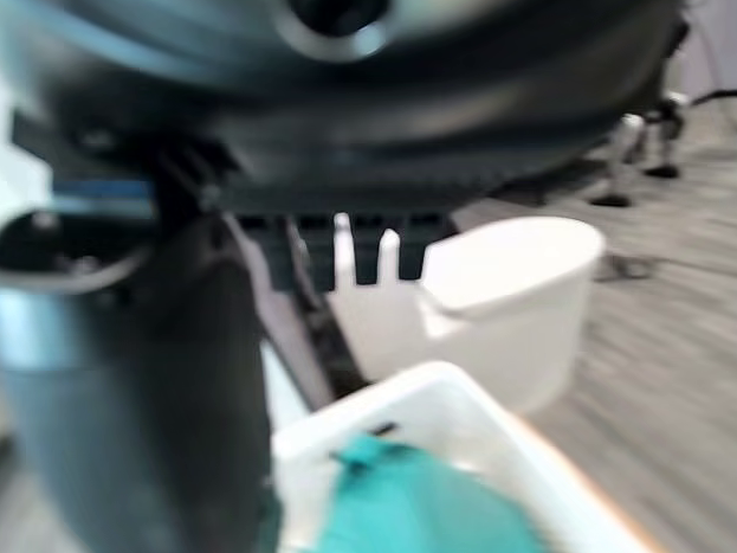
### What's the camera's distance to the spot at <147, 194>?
6.2 cm from the camera.

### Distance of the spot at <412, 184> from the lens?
6.7 cm.

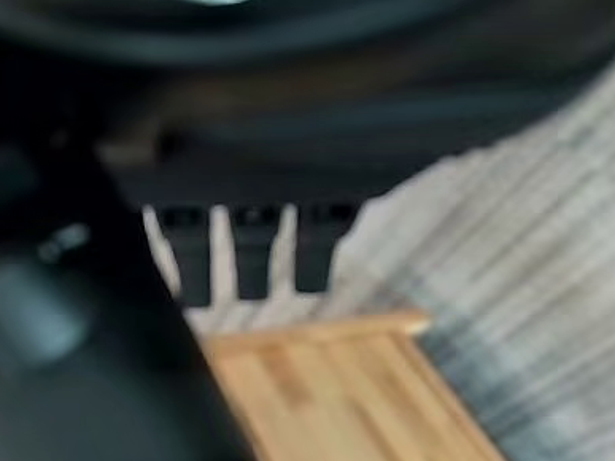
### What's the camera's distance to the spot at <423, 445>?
55.5 cm from the camera.

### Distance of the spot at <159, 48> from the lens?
5.6 cm.

